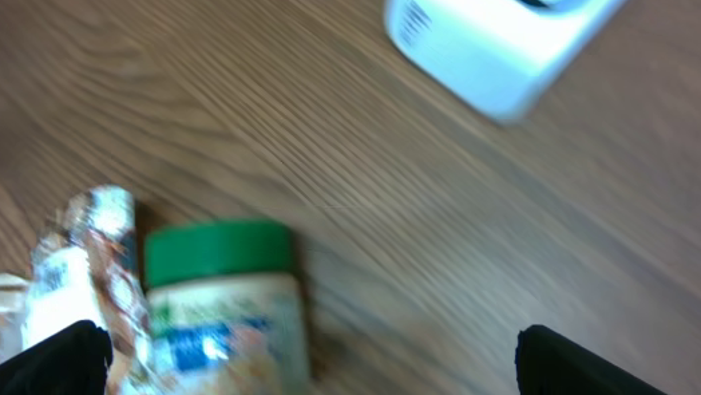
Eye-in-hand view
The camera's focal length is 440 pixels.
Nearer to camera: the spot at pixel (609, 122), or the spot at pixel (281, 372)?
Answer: the spot at pixel (281, 372)
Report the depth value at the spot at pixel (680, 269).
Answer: 22.1 cm
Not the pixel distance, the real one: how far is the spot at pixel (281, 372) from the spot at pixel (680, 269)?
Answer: 19.7 cm
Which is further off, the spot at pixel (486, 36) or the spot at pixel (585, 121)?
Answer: the spot at pixel (585, 121)
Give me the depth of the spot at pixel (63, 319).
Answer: 18.9 cm
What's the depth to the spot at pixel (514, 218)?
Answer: 23.3 cm
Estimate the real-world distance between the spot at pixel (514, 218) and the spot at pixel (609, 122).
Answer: 7.5 cm
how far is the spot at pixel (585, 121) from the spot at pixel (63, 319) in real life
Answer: 28.1 cm
